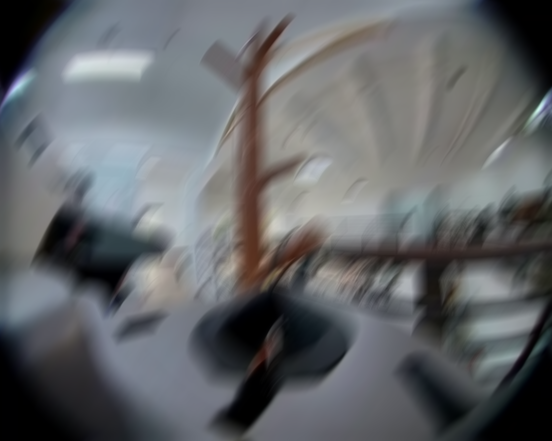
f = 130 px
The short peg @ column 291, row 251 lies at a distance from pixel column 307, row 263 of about 0.59 metres.
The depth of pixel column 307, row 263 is 0.65 metres.
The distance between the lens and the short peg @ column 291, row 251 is 0.11 metres.
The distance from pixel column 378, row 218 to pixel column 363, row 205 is 0.75 metres.
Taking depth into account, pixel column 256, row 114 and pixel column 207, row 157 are 2.68 metres apart.
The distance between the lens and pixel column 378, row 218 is 4.17 metres.
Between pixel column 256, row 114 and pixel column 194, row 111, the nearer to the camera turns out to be pixel column 256, row 114.
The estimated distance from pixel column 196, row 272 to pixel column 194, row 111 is 3.14 metres.
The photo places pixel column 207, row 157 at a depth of 2.22 metres.
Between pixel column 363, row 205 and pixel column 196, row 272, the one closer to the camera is pixel column 196, row 272.
